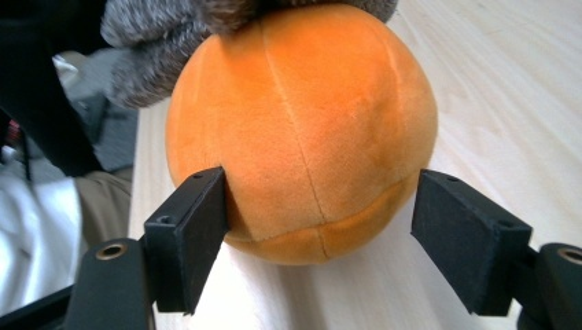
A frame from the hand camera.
- how wide the orange plush ball at 298,131 is? Use millimetres. No need to be exact. Reply in plain English.
- Probably around 97 mm.
- Compute the depth of the orange plush ball at 298,131 in camera coordinates. Use millimetres. No need to be exact. Reply in plain English.
- The camera is 100 mm from the orange plush ball at 298,131.
